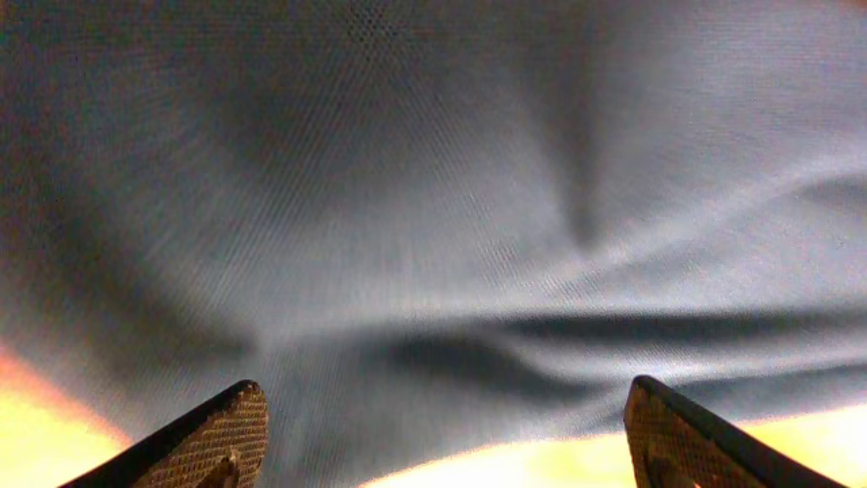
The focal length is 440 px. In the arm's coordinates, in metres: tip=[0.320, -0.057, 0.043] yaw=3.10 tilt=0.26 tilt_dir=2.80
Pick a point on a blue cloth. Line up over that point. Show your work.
Blue cloth: at (434, 204)
Where the gripper would land: (392, 269)
Offset right in the picture ≈ 0.013 m
Offset up in the picture ≈ 0.022 m
Picture right, in the arm's axes = (cos(yaw), sin(yaw)) = (cos(3.10), sin(3.10)) = (-0.999, 0.042)
Picture up, in the arm's axes = (-sin(yaw), cos(yaw)) = (-0.042, -0.999)
Move = offset right × picture right + offset up × picture up = 0.013 × (-0.999, 0.042) + 0.022 × (-0.042, -0.999) = (-0.014, -0.021) m
Goal = tip + move = (0.320, -0.057) + (-0.014, -0.021) = (0.306, -0.078) m
Distance to move = √((-0.014)² + (-0.021)²) = 0.025 m
Already lined up (within 0.02 m)? 0.025 ≥ 0.02, so no
